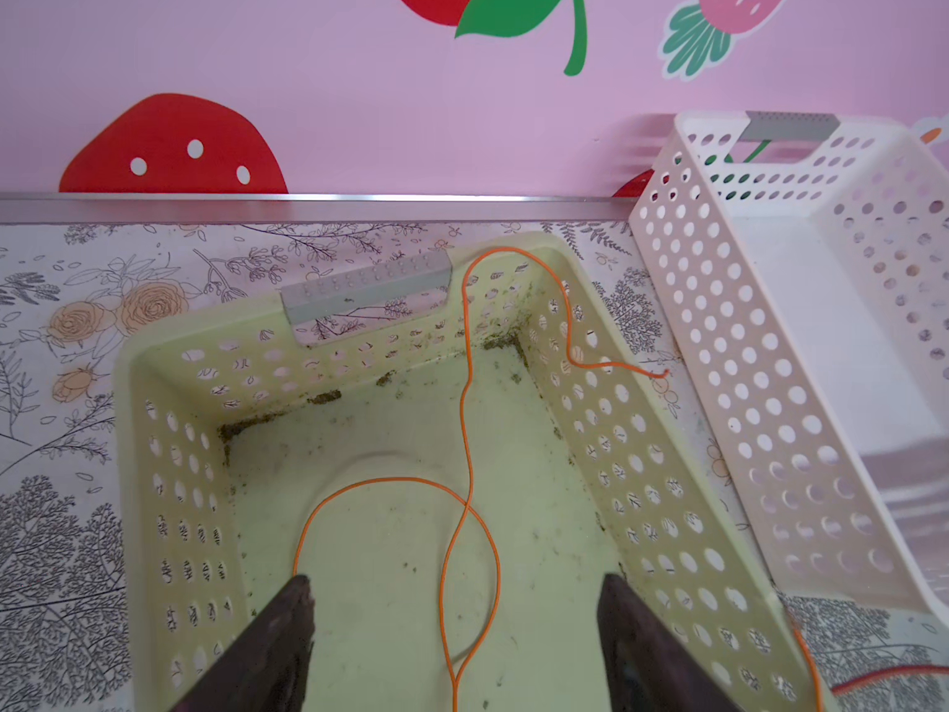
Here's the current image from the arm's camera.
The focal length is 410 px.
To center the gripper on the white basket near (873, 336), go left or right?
Hmm, right.

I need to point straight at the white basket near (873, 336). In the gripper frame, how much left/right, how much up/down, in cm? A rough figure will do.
Move 34 centimeters to the right and 5 centimeters down.

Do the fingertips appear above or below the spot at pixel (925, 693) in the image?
In the image, the fingertips are above the spot at pixel (925, 693).

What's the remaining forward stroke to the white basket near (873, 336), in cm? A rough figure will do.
24 centimeters.

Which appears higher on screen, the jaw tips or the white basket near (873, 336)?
The white basket near (873, 336) is higher in the picture.

